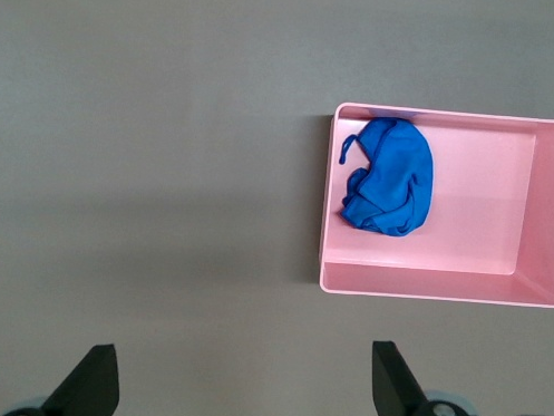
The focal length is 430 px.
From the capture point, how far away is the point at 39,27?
602 mm

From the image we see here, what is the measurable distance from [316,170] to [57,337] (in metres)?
0.49

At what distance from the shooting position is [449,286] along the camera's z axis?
61.3 centimetres

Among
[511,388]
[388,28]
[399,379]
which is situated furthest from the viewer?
[511,388]

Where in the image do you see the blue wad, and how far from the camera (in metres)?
(387, 179), 0.607 metres

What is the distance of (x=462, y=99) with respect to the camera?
62.3 centimetres

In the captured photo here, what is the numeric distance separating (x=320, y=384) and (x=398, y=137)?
407 mm

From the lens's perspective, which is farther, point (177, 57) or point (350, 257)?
point (350, 257)

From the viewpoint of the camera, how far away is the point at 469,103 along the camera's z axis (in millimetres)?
624

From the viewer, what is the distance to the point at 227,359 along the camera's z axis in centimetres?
69.5

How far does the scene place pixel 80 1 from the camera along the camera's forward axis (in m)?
0.60

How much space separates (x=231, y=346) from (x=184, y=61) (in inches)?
17.35

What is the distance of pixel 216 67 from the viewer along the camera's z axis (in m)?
0.61

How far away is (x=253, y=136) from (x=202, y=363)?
368 mm

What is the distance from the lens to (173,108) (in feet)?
2.04

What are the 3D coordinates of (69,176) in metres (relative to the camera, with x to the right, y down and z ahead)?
(-0.311, -0.047, 0.641)

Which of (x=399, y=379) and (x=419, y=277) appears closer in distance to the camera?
(x=399, y=379)

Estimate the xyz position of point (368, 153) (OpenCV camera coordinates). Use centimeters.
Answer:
(13.2, -7.9, 62.3)
